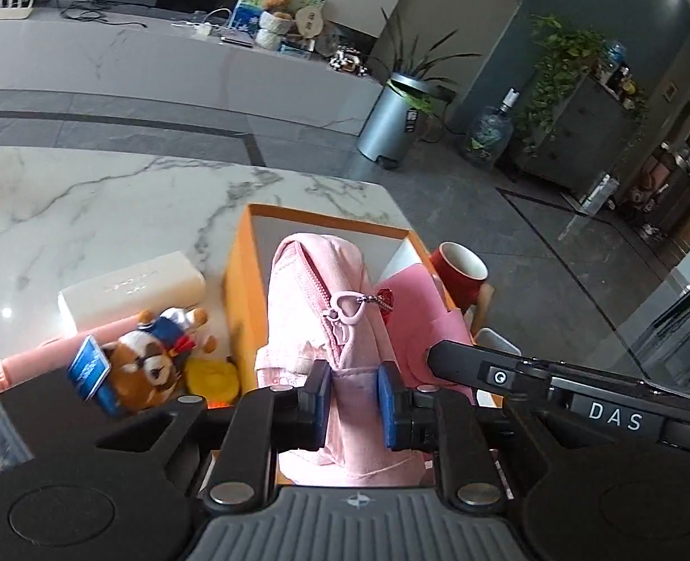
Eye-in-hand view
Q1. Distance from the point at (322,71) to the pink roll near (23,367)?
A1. 173.4 centimeters

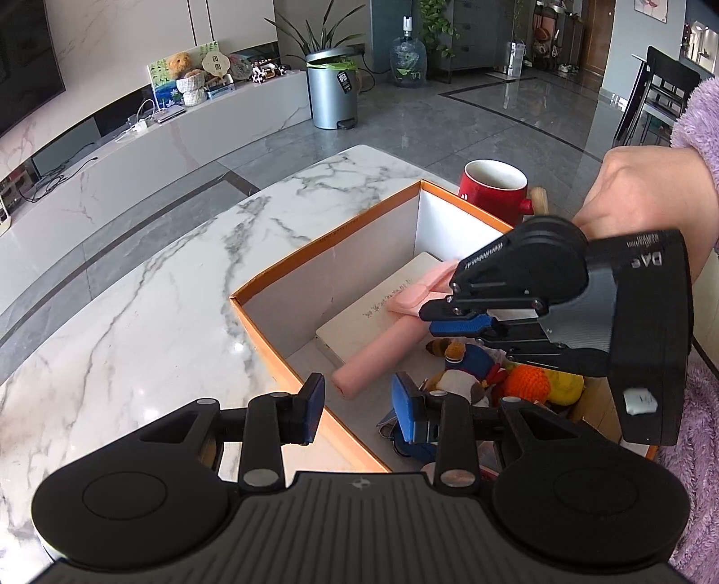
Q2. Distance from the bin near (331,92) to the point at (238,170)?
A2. 67.7 centimeters

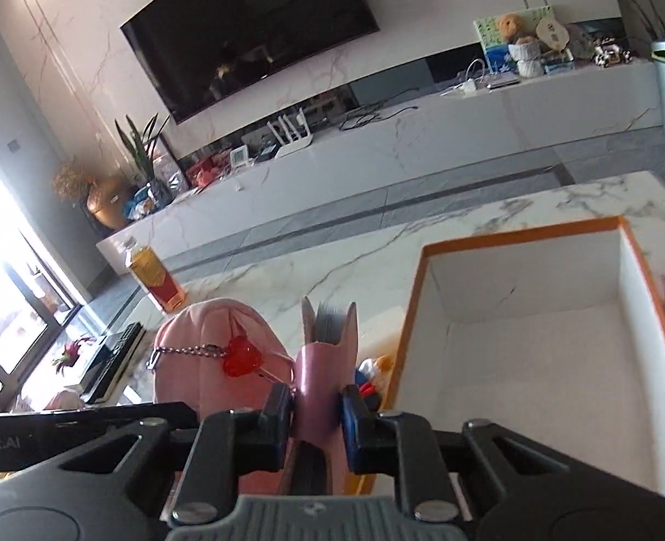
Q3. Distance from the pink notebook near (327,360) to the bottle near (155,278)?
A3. 77.6 centimeters

